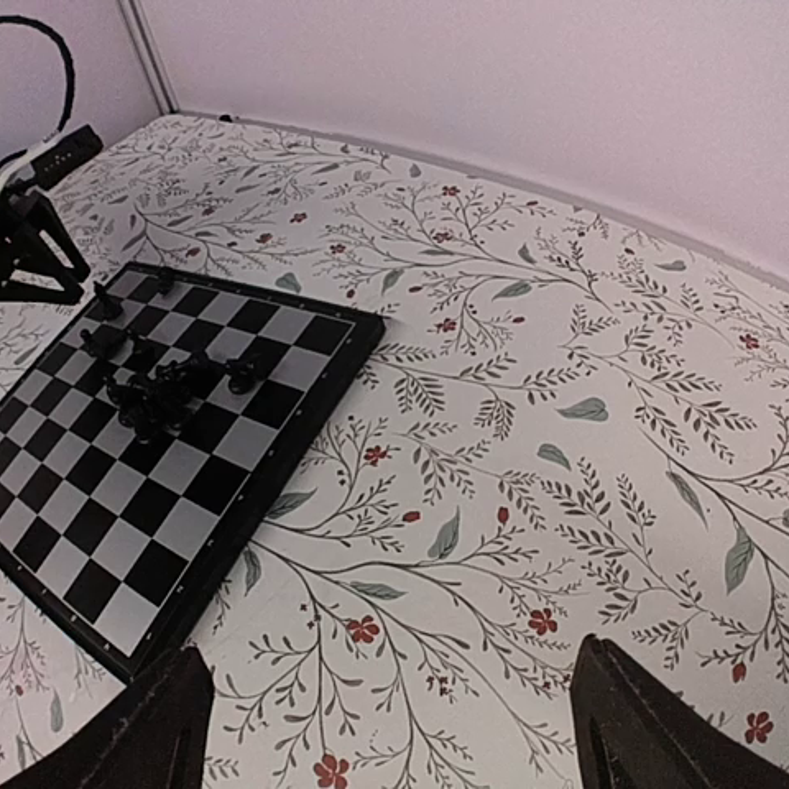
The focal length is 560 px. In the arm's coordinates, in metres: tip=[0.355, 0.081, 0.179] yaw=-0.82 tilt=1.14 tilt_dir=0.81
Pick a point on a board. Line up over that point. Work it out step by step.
Board: at (132, 510)
Spot straight below the gripper: (441, 740)
Offset right in the picture ~ -0.178 m
Offset up in the picture ~ 0.129 m
Picture right, in the arm's axes = (cos(yaw), sin(yaw)) = (cos(-0.82), sin(-0.82)) = (0.682, -0.731)
Picture up, in the arm's axes = (-sin(yaw), cos(yaw)) = (0.731, 0.682)
Move = offset right * picture right + offset up * picture up = -0.178 * (0.682, -0.731) + 0.129 * (0.731, 0.682) = (-0.027, 0.218) m
Goal = tip + move = (0.355, 0.081) + (-0.027, 0.218) = (0.328, 0.299) m
Distance to move = sqrt((-0.027)**2 + 0.218**2) = 0.220 m
Lined up to begin with (within 0.02 m)? 0.220 >= 0.02, so no
